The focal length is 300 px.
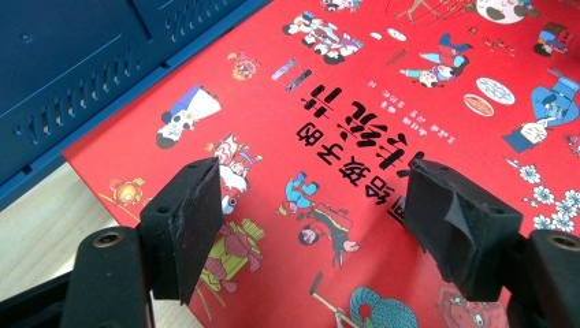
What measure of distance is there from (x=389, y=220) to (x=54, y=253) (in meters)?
0.14

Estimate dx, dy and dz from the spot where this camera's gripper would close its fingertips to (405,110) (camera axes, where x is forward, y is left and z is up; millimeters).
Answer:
(10, -39, 30)

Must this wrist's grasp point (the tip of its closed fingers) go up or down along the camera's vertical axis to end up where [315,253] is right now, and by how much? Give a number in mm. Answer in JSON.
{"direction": "down", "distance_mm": 20}

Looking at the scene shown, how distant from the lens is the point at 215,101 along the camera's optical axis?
11.3 cm

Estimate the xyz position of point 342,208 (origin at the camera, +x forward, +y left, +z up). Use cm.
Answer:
(9.6, -1.7, -1.4)

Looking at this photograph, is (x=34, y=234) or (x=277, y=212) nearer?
(x=277, y=212)

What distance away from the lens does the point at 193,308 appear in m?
0.09

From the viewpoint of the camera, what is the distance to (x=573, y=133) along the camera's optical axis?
0.391ft

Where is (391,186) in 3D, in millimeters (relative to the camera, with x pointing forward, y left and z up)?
(99, -34, -7)

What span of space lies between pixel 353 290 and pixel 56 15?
144mm

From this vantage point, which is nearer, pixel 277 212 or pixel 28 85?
pixel 277 212

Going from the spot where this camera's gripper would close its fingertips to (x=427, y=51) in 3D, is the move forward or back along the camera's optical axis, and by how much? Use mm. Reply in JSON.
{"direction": "forward", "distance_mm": 23}

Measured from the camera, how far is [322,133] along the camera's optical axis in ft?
0.35

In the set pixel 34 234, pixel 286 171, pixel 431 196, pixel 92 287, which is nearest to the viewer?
pixel 92 287

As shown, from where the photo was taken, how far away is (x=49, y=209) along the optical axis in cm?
13.4

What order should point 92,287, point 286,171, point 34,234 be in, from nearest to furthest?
point 92,287
point 286,171
point 34,234

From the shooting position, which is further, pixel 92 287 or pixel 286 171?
pixel 286 171

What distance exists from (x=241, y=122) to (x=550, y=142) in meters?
0.12

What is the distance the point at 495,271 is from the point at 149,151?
0.10 meters

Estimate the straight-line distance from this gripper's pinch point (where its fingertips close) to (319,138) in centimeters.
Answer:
1.8

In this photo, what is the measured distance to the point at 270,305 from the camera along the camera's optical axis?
86 millimetres

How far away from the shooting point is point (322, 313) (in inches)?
3.32

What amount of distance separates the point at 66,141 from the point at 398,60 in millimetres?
161

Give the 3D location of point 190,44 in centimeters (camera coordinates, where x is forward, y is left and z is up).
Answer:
(16.8, 5.6, 6.8)

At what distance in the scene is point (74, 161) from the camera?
101 mm

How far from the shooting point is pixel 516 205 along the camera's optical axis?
10.4 centimetres

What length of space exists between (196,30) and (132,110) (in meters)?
0.08
